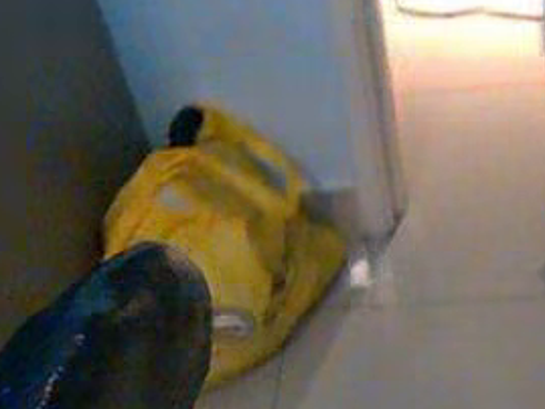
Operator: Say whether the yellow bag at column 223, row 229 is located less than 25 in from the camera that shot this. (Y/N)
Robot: N.
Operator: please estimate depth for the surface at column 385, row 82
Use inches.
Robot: Approx. 42.1 in.
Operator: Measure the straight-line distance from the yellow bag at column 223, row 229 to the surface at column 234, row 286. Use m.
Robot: Approx. 0.065 m.
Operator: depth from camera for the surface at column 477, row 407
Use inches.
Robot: Approx. 36.5 in.
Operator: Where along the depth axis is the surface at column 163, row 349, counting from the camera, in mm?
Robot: Approx. 91 mm.
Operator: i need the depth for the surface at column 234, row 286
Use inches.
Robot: Approx. 37.2 in.
